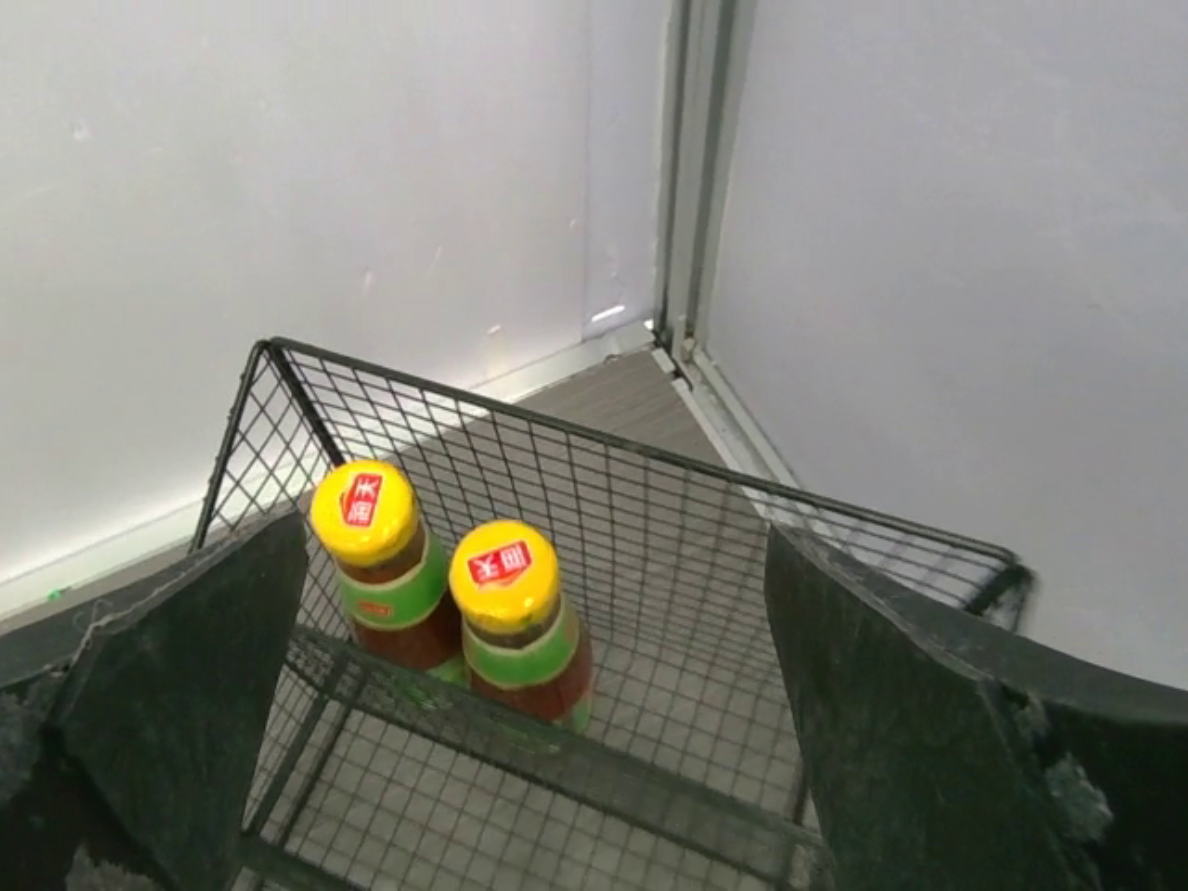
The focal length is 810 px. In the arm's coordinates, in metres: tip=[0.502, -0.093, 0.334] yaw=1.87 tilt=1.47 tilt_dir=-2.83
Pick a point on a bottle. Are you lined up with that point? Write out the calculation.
Bottle: pixel (528, 641)
Where the gripper would land if lowered straight down: (601, 818)
Gap right in the picture ~ -0.014 m
Gap up in the picture ~ 0.021 m
Picture right, in the arm's axes = (cos(yaw), sin(yaw)) = (cos(1.87), sin(1.87)) = (-0.295, 0.956)
Picture up, in the arm's axes = (-sin(yaw), cos(yaw)) = (-0.956, -0.295)
Move = gap right * picture right + gap up * picture up = -0.014 * (-0.295, 0.956) + 0.021 * (-0.956, -0.295) = (-0.016, -0.020) m
Target = tip + move = (0.502, -0.093) + (-0.016, -0.020) = (0.486, -0.113) m
Distance to move = sqrt((-0.016)**2 + (-0.020)**2) = 0.026 m
Lined up (within 0.02 m)? 0.026 >= 0.02, so no
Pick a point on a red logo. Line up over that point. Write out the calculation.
Red logo: pixel (494, 567)
Where the gripper would land if lowered straight down: (601, 818)
Gap right in the picture ~ -0.021 m
Gap up in the picture ~ 0.035 m
Picture right, in the arm's axes = (cos(yaw), sin(yaw)) = (cos(1.87), sin(1.87)) = (-0.295, 0.956)
Picture up, in the arm's axes = (-sin(yaw), cos(yaw)) = (-0.956, -0.295)
Move = gap right * picture right + gap up * picture up = -0.021 * (-0.295, 0.956) + 0.035 * (-0.956, -0.295) = (-0.027, -0.030) m
Target = tip + move = (0.502, -0.093) + (-0.027, -0.030) = (0.475, -0.123) m
Distance to move = sqrt((-0.027)**2 + (-0.030)**2) = 0.040 m
Lined up to begin with (within 0.02 m)? 0.040 >= 0.02, so no
